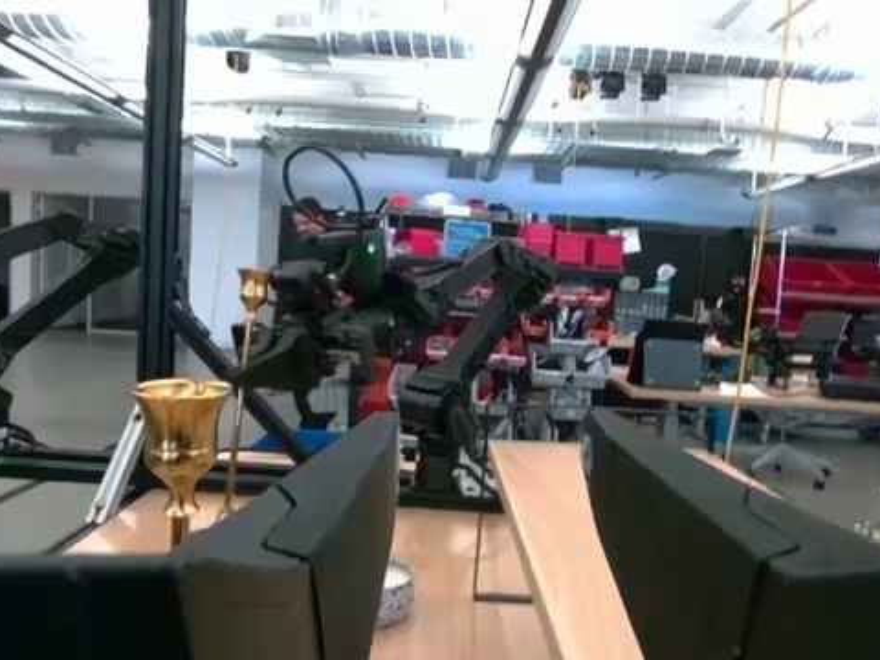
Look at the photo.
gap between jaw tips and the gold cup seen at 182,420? 13.0 cm
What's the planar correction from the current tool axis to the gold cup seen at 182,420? left by 9.4 cm / down by 4.1 cm
